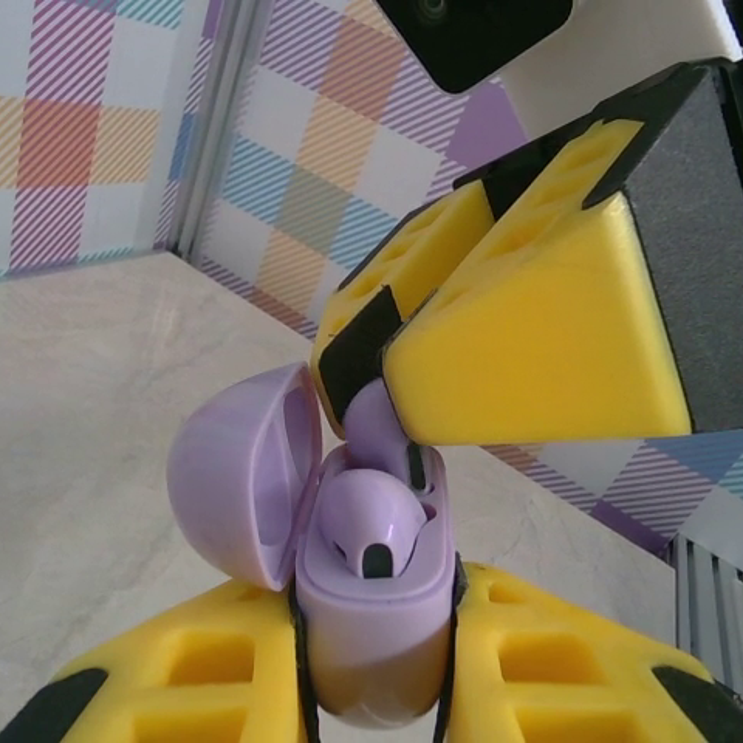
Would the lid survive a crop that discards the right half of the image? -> Yes.
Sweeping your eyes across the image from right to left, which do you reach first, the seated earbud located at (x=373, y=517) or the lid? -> The seated earbud.
